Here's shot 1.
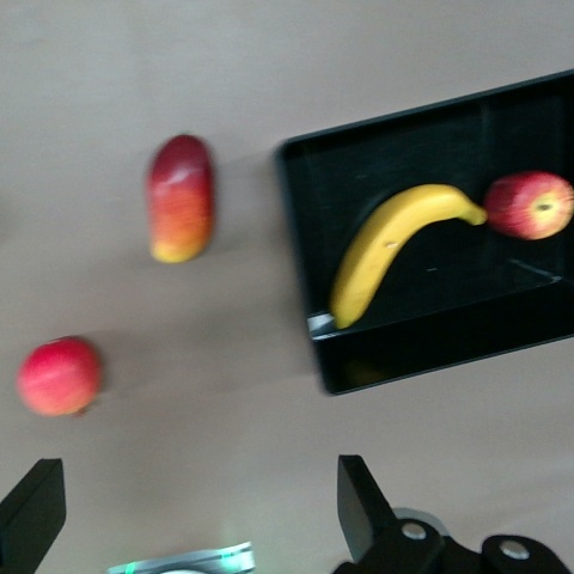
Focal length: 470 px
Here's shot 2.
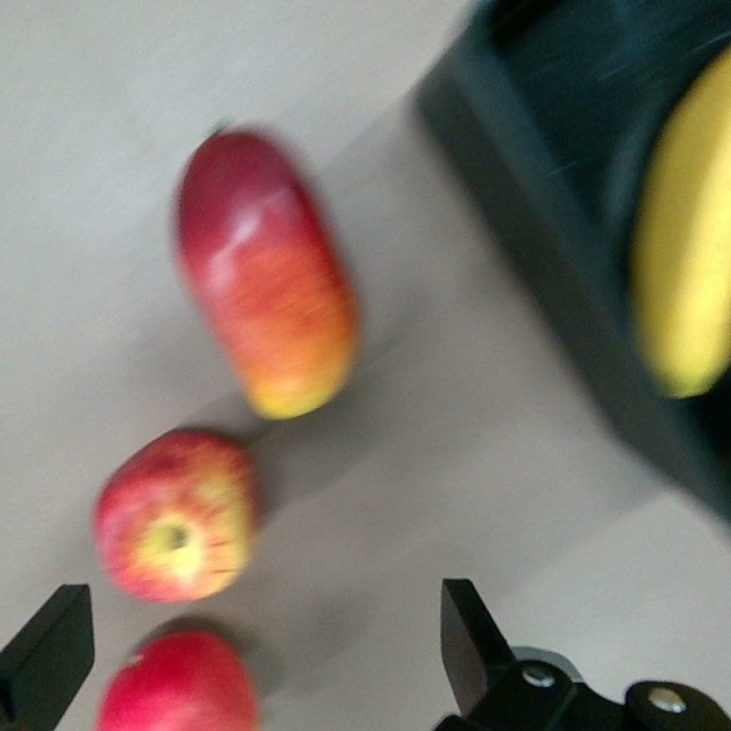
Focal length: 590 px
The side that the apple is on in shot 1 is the right.
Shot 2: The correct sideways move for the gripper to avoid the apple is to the right.
